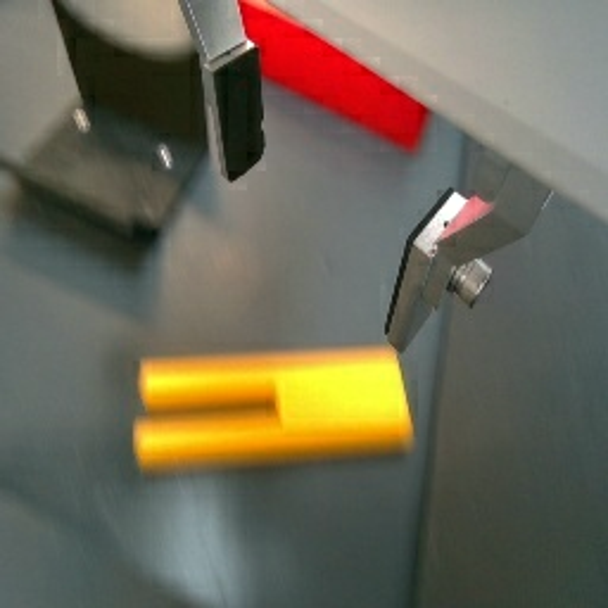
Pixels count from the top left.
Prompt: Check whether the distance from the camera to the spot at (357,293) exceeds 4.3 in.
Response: Yes.

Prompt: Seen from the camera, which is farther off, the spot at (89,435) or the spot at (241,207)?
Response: The spot at (241,207).

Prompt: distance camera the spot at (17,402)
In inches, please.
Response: Around 8.1 in.

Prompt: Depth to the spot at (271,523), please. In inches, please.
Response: Around 7.6 in.

